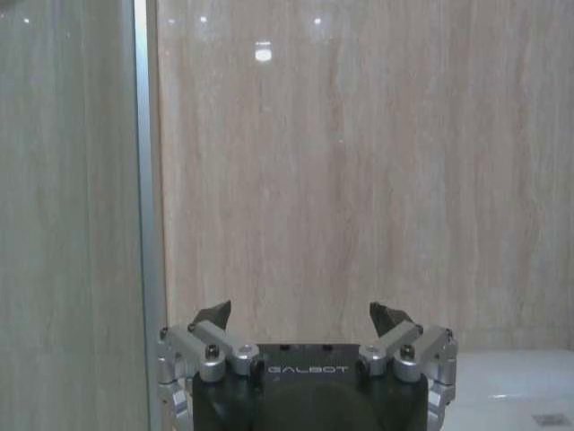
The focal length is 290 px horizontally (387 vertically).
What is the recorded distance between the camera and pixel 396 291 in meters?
0.567

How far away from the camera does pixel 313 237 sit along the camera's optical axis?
1.861 feet

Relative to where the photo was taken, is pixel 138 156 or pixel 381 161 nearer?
pixel 138 156

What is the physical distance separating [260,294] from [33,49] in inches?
20.76

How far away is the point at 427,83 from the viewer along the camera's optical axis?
23.06 inches

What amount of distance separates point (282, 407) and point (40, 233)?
1.988 feet

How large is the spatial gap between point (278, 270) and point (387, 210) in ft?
0.761

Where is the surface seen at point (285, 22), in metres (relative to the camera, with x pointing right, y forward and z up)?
(-0.005, 0.575, 0.295)

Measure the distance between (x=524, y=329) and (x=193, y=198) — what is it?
0.668 metres

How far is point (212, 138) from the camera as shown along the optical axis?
557mm

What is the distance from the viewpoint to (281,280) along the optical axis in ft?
1.834

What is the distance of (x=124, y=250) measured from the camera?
0.508 metres

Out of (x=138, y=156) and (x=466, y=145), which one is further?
(x=466, y=145)

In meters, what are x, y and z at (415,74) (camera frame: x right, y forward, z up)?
(0.260, 0.586, 0.224)

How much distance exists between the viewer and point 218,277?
549mm

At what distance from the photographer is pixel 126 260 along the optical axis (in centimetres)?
51.0

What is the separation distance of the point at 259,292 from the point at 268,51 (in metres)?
0.352

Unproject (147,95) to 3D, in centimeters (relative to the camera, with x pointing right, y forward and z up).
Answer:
(-24.9, 51.4, 16.7)

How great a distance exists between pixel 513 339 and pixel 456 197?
0.234 meters

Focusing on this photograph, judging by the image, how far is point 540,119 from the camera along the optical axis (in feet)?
1.901
